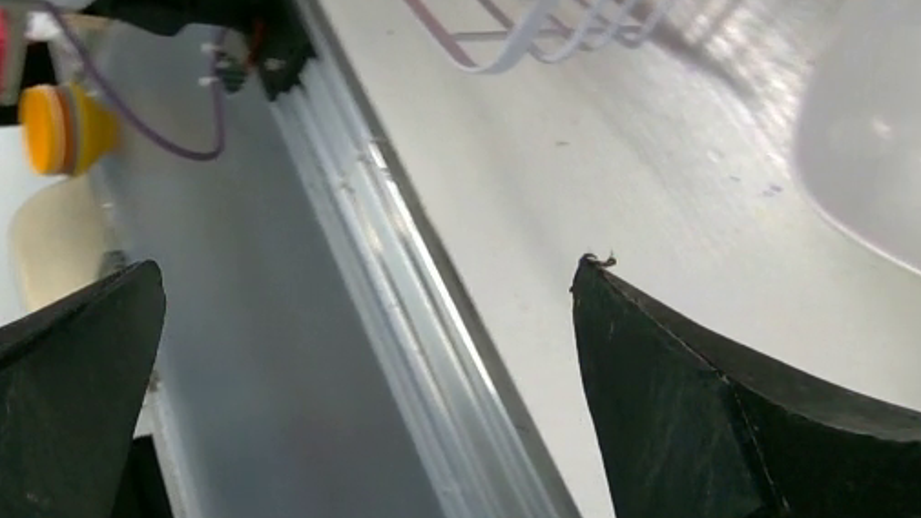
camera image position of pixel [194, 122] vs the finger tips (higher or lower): higher
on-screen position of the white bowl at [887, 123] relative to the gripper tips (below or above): above
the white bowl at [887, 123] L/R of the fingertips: right
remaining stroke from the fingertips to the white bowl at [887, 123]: 3.6 inches
